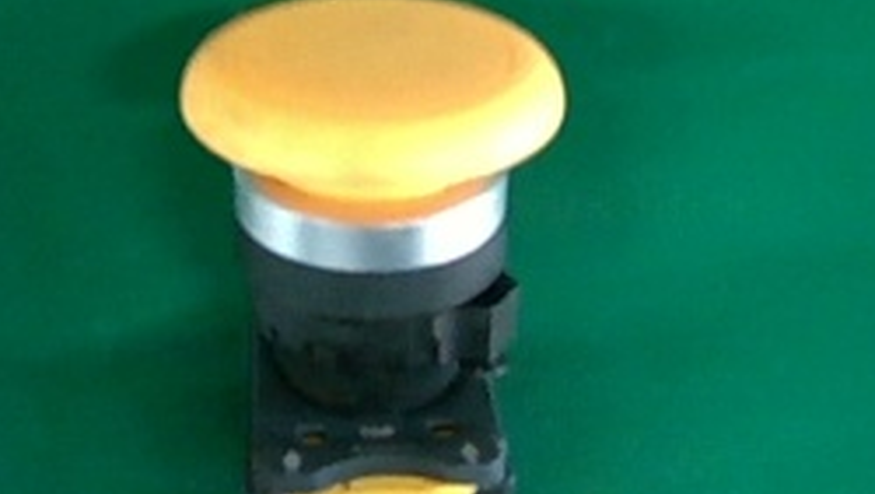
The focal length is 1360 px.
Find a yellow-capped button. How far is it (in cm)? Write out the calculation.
Position in the image: (369, 103)
Endpoints: (183, 106), (561, 106)
Size in the image = 561 − 183 = 378 px
True size ≈ 4.0 cm
Depth = focal length × true size ÷ size in the image = 1360 × 4.0 ÷ 378 = 14.4 cm
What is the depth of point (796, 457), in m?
0.18
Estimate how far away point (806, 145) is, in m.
0.17
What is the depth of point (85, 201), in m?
0.16
